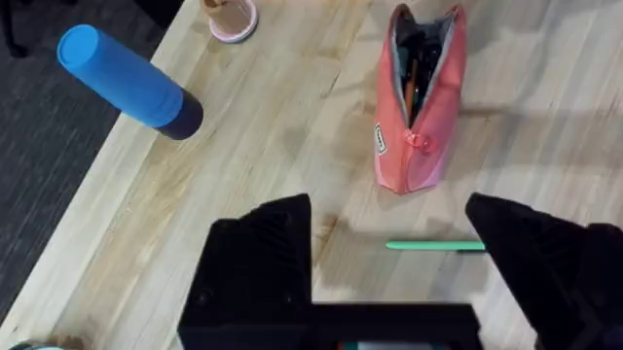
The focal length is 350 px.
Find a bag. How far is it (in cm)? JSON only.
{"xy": [422, 54], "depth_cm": 46.4}
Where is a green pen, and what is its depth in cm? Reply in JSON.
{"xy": [394, 244], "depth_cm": 44.5}
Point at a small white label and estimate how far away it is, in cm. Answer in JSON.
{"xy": [380, 139], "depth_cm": 43.5}
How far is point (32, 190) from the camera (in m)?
1.69
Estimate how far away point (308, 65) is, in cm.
53.4
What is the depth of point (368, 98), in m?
0.50
